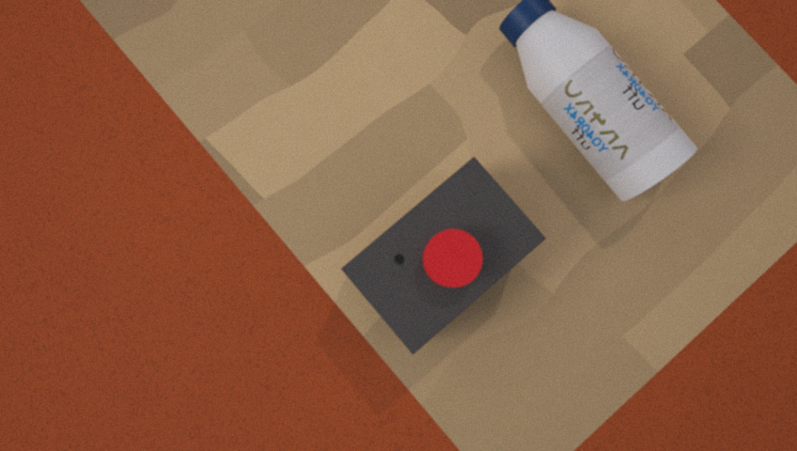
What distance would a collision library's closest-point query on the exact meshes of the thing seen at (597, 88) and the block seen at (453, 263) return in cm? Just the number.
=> 5.7
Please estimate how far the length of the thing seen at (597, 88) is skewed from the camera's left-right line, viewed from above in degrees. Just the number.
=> 52
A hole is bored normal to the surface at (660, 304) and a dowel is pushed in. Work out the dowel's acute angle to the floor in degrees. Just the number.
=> 90
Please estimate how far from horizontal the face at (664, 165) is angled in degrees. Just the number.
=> 16
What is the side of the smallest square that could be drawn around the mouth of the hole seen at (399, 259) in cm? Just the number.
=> 0.5
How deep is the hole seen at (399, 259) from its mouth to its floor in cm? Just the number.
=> 0.4
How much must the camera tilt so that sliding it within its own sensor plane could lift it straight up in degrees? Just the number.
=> 84
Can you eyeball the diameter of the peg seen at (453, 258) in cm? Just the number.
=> 2.7
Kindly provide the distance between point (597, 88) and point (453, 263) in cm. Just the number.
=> 12.2
